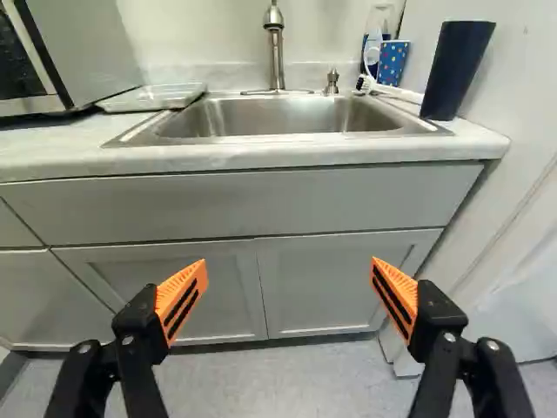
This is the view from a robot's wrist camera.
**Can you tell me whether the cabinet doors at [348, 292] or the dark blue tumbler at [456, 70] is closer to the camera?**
the dark blue tumbler

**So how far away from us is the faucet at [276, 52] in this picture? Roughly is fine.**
0.64 m

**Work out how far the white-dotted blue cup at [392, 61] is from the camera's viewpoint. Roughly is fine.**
0.64 m

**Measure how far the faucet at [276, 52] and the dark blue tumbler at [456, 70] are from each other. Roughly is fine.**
0.49 m

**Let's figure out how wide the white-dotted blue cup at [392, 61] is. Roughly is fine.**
0.08 m

